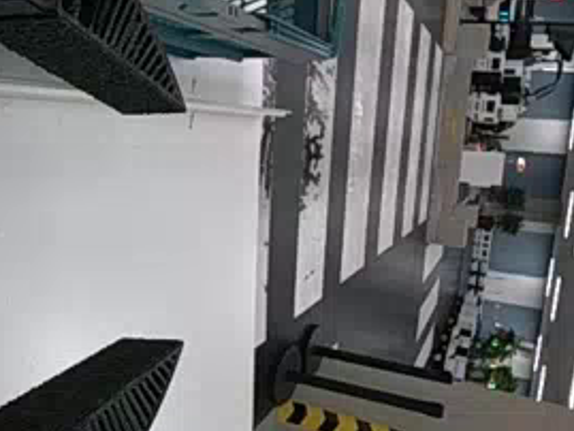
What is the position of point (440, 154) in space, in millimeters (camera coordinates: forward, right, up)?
(6428, 2204, 872)

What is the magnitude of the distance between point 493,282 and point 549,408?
1020.7 centimetres

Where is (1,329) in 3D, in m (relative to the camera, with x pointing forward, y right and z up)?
(0.343, -0.195, -0.079)

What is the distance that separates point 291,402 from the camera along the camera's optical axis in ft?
8.513

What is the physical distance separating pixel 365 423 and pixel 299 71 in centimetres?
185.3

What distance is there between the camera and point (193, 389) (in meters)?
0.546

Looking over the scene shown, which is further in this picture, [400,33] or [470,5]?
[470,5]

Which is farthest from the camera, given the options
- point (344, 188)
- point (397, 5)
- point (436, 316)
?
point (436, 316)

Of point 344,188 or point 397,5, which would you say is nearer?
point 344,188

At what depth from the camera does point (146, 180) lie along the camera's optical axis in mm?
446

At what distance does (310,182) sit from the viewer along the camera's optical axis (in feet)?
8.576

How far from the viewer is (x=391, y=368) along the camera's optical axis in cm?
267.0

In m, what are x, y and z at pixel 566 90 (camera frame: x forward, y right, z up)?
(10.987, 7.098, 3.194)

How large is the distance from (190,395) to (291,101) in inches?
75.39

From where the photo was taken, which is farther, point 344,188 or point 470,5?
point 470,5

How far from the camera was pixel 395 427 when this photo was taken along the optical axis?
2408mm

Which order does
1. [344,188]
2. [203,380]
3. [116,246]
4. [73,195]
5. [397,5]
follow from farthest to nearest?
[397,5] → [344,188] → [203,380] → [116,246] → [73,195]

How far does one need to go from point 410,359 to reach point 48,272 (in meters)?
6.747

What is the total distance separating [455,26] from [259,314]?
5.051 m

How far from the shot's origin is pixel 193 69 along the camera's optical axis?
48.6cm

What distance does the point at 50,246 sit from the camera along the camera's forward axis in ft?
1.210

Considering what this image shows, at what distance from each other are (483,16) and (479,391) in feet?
16.631

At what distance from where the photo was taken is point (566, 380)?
8.053 m
